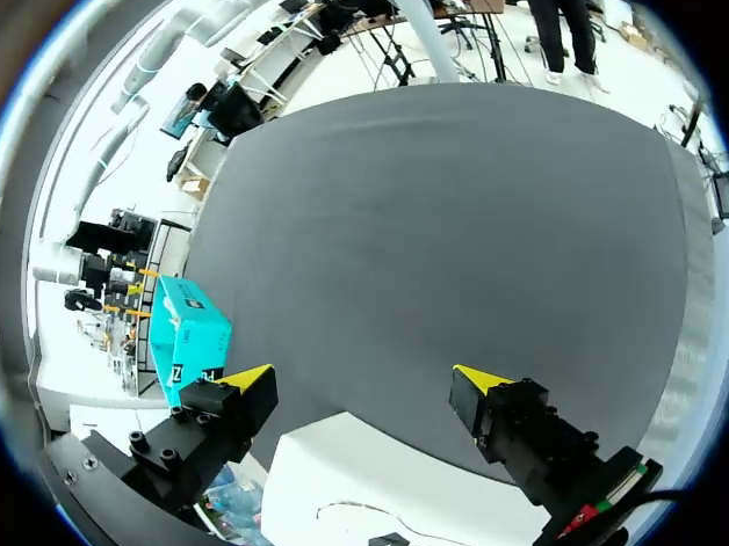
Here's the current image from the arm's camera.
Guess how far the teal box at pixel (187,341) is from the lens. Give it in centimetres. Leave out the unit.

45.8

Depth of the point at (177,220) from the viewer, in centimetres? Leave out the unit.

251.5

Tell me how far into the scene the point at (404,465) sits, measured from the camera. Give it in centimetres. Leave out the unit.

23.7

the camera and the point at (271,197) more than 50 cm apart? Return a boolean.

true

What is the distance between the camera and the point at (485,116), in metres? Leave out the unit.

0.335

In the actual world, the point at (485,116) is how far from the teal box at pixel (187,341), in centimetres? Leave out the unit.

79.0

